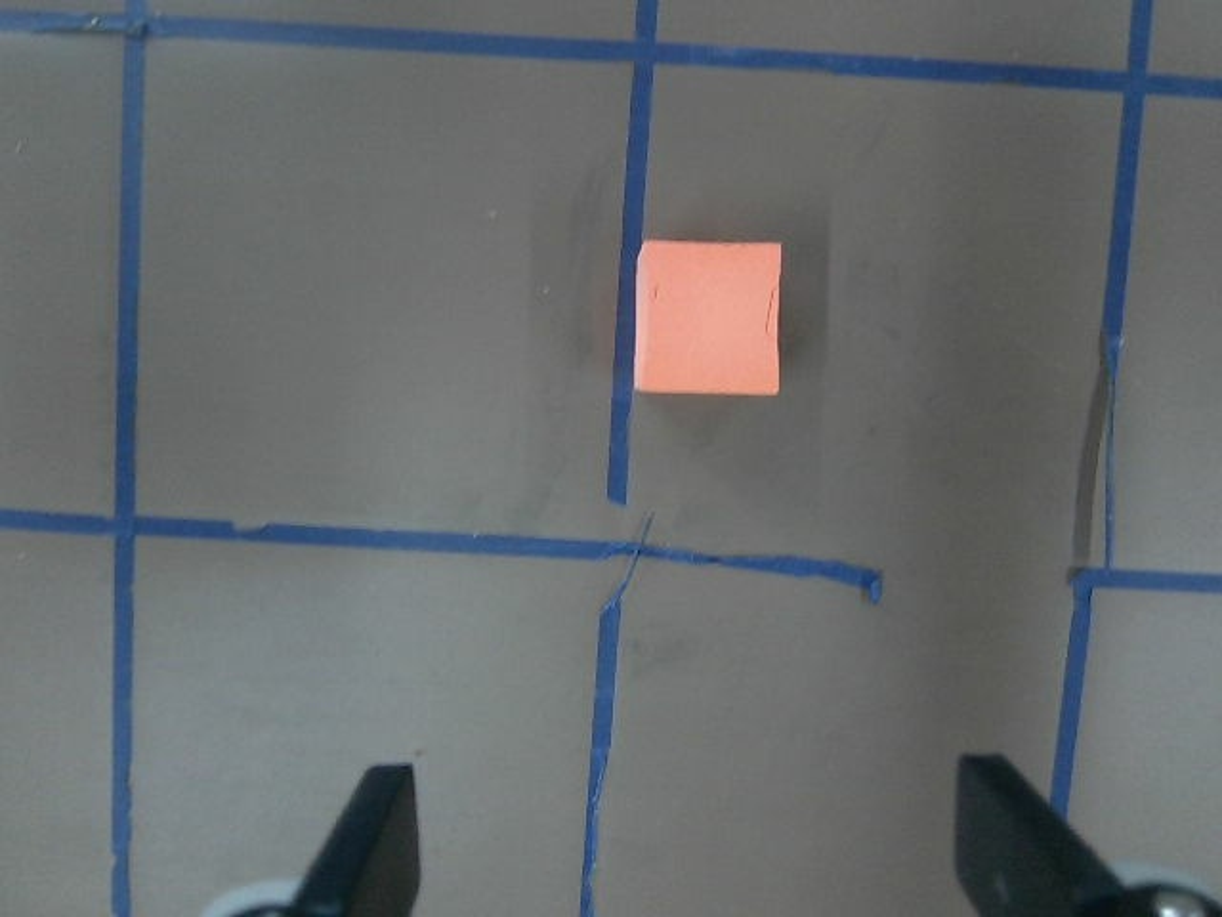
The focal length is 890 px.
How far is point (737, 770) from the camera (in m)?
0.455
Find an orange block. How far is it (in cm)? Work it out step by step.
Location: (707, 295)
Opposite edges: (706, 391), (709, 242)
Span in the image = sqrt((709 - 706)^2 + (391 - 242)^2) = 149 px
Physical span ≈ 6.2 cm
Distance = focal length * physical span / span in the image = 890 * 6.2 / 149 = 37.0 cm
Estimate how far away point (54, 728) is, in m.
0.452
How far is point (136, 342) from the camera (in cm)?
43.4
